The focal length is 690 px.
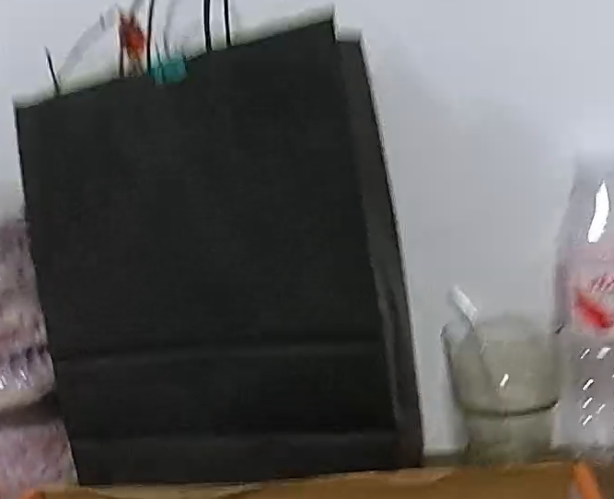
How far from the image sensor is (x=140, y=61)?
1.571 ft

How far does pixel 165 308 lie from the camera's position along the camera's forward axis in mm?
460

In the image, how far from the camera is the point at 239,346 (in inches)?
17.56

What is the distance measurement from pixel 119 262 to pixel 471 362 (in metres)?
0.26

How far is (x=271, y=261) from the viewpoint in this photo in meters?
0.43

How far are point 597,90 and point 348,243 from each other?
22.7cm

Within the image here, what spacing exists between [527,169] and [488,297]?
10.3 cm

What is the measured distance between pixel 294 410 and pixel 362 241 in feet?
0.40

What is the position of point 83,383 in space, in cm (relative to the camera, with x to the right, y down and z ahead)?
(-16.7, 9.4, 48.4)

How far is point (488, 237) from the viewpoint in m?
0.51

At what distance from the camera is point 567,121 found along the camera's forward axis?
47.5cm

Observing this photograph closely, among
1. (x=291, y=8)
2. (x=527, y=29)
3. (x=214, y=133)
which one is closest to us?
(x=214, y=133)

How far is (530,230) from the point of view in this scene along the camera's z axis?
497mm

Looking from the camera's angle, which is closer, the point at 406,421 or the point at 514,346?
the point at 406,421

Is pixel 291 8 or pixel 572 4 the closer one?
pixel 572 4

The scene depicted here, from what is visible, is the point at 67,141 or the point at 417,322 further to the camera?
the point at 417,322

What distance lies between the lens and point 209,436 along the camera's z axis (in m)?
0.46

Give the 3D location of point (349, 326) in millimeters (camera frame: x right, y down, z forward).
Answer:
(26, 47, 419)

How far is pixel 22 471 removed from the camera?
0.53 metres

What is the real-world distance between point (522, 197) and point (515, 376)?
133 millimetres

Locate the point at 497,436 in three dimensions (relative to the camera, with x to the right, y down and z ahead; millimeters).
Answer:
(136, 129, 461)

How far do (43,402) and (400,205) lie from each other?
12.97 inches

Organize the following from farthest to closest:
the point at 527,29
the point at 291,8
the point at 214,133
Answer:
the point at 291,8 > the point at 527,29 > the point at 214,133
